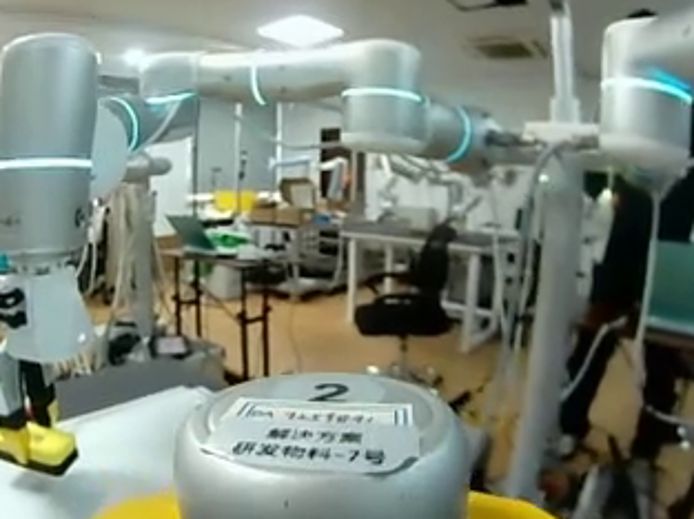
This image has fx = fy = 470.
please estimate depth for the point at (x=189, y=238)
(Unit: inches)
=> 100 inches
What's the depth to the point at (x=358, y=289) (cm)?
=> 412 centimetres
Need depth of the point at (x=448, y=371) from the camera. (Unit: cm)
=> 271 centimetres
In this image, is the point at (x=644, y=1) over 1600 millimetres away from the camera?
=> yes
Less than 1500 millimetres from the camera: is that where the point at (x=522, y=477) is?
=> yes
